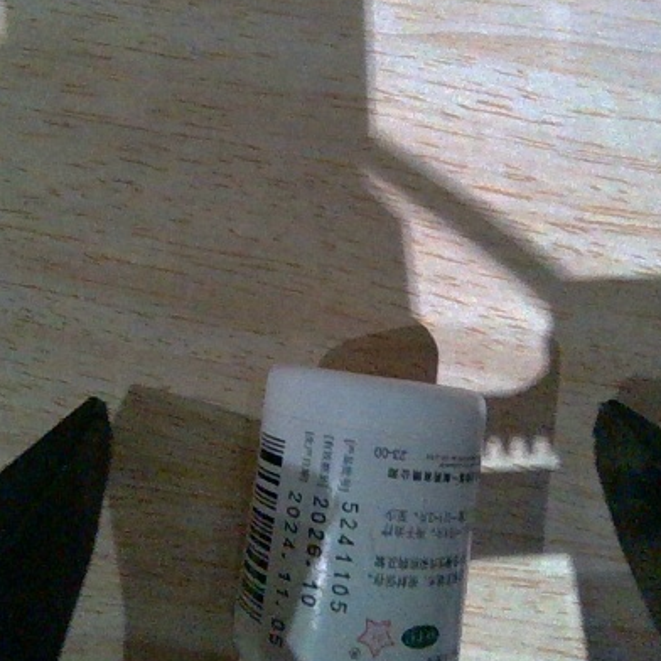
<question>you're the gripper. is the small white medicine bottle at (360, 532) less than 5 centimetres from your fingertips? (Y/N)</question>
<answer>Y</answer>
